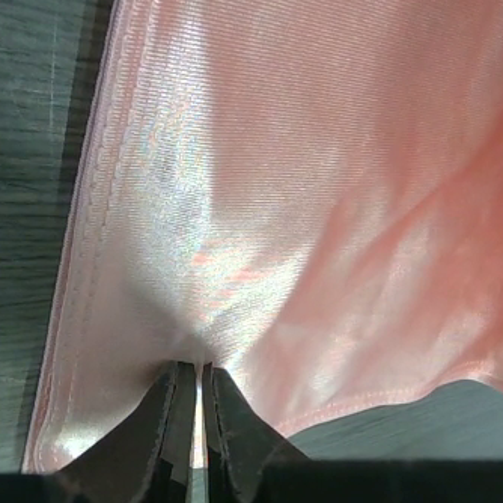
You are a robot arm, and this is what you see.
is the cloth at [381, 172] on the gripper's right side
A) Yes
B) No
A)
